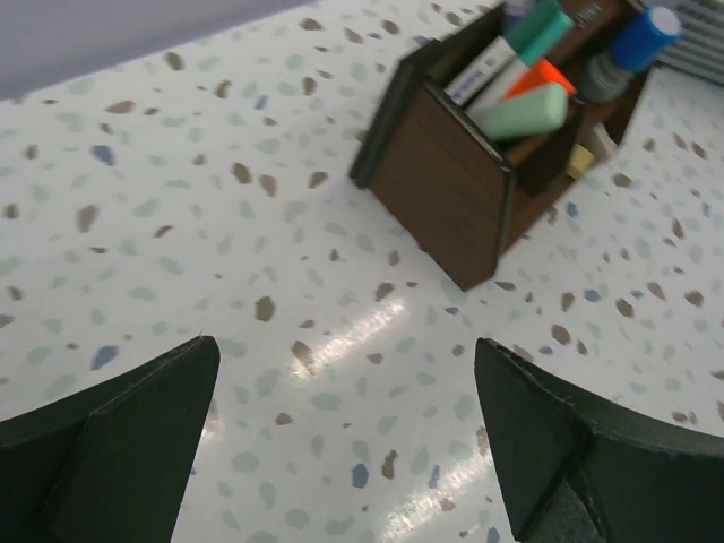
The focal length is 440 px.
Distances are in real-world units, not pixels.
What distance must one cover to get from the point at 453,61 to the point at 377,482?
10.81 inches

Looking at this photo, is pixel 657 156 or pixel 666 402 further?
pixel 657 156

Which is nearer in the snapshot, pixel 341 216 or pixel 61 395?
pixel 61 395

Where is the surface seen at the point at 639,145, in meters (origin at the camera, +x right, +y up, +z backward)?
(0.275, 0.132, -0.444)

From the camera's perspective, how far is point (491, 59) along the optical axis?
0.840ft

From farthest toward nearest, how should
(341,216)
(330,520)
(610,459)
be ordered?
(341,216) > (330,520) > (610,459)

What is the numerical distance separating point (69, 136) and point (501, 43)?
317 mm

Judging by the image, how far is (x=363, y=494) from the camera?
0.982 ft

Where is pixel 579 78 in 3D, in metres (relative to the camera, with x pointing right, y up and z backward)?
(0.156, 0.146, -0.324)

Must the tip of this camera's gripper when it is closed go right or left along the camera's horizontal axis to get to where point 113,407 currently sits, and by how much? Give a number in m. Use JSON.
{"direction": "left", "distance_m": 0.043}

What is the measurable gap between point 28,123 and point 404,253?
0.30m

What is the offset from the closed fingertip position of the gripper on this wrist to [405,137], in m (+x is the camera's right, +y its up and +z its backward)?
(0.031, 0.113, -0.134)

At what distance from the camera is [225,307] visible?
318mm

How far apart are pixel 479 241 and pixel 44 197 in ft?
1.02

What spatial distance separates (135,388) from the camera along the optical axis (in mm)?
97

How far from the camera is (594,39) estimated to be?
326 mm

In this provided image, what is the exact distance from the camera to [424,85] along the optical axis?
241 mm

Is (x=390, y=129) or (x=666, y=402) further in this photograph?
(x=666, y=402)

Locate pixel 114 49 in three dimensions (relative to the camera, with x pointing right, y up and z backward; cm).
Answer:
(-20.8, 18.5, -35.7)

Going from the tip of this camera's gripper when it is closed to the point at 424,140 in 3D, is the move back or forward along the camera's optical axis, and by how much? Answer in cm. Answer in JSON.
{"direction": "forward", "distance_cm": 12.3}

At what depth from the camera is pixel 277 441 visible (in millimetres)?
299

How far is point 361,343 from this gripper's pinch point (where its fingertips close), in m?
0.18

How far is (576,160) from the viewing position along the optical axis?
0.35 meters

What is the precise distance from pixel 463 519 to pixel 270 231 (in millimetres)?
252

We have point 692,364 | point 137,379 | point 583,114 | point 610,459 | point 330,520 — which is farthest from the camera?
point 692,364

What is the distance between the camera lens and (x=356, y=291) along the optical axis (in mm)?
341

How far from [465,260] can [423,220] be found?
0.04 m
